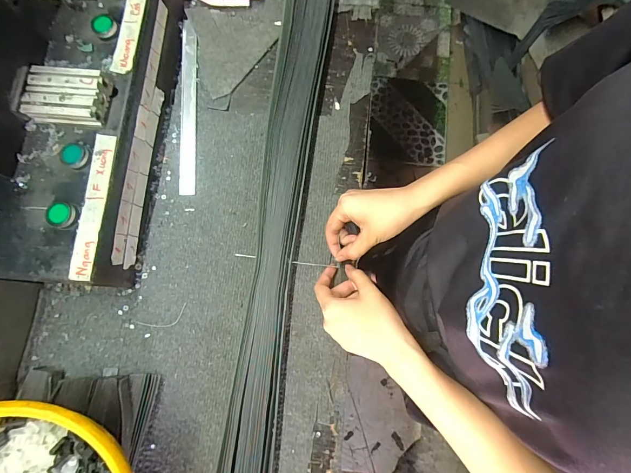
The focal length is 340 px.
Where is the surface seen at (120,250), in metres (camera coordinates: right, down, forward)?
(-0.237, 0.017, 0.410)

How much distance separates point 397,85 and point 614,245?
5.429ft

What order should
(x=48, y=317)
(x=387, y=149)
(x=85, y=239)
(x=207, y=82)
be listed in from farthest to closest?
1. (x=387, y=149)
2. (x=207, y=82)
3. (x=48, y=317)
4. (x=85, y=239)

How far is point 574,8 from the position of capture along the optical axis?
753 mm

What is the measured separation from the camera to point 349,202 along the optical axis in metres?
0.386

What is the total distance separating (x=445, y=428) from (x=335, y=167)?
332mm

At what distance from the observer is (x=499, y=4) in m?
1.185

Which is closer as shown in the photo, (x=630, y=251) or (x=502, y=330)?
(x=630, y=251)

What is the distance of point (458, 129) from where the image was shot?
1567 millimetres

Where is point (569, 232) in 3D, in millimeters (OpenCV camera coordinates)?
(147, -2, 194)

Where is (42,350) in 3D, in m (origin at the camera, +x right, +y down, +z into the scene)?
(-0.346, 0.144, 0.428)

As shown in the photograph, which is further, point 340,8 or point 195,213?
point 340,8

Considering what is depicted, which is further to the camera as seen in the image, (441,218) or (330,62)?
(330,62)

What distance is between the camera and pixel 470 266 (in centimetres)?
28.7

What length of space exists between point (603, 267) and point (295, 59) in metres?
0.448

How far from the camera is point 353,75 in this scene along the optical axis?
49.7 cm

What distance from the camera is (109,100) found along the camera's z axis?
0.406 metres

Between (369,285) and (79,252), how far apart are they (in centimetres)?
32.2

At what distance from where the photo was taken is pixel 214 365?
16.69 inches

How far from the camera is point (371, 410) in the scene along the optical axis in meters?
1.357

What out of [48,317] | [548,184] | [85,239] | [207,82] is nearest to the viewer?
[548,184]

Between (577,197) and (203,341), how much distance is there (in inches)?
16.04

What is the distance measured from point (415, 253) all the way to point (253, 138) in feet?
0.902
